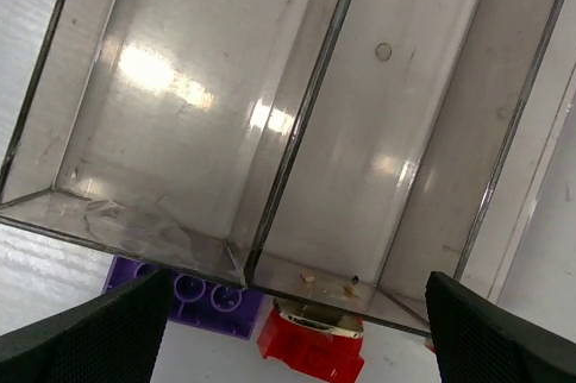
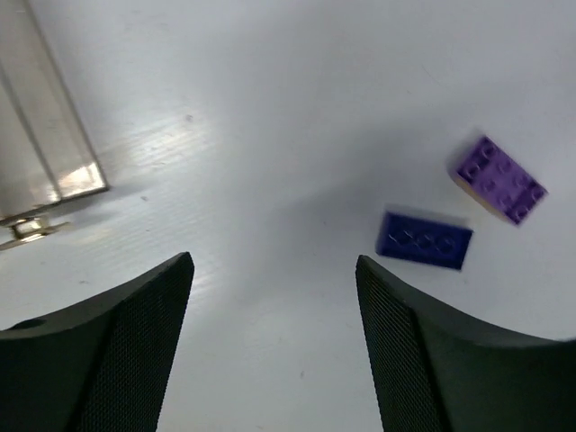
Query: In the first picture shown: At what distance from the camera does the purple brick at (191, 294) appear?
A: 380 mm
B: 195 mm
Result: B: 195 mm
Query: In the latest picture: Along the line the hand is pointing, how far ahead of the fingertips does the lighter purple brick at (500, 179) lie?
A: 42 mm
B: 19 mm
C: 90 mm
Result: C: 90 mm
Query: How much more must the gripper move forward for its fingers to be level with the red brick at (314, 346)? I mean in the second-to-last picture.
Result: 12 mm
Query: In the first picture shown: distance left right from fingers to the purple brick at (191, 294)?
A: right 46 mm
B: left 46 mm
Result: B: left 46 mm
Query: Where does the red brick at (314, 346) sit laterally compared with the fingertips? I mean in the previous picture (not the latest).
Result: right 6 mm
